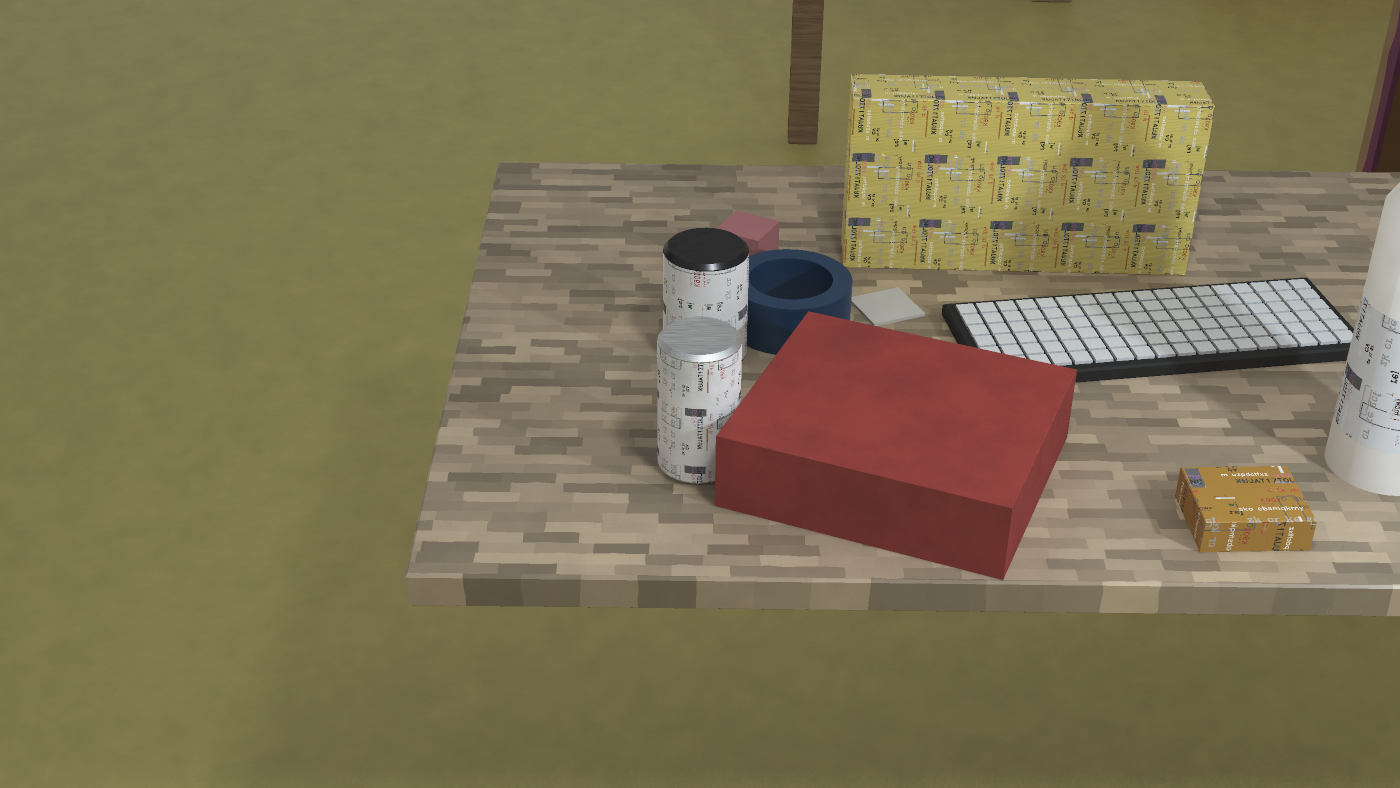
**Question:** How far does the box located at (1245, 509) lie from the point of view of this shot? (Unit: metres) Number only.
**Answer:** 1.39

**Question:** Is it the case that the can located at (706, 278) is closer to the camera than pixel (1211, 157)? Yes or no?
**Answer:** yes

**Question:** How far does the tile located at (886, 306) lie from the point of view of this shot? (Unit: metres) Number only.
**Answer:** 1.69

**Question:** Which lies at the greater depth: pixel (1289, 621) or pixel (749, 366)?
**Answer:** pixel (1289, 621)

**Question:** How far from the camera would you say pixel (673, 473) is? (Unit: metres) Number only.
**Answer:** 1.45

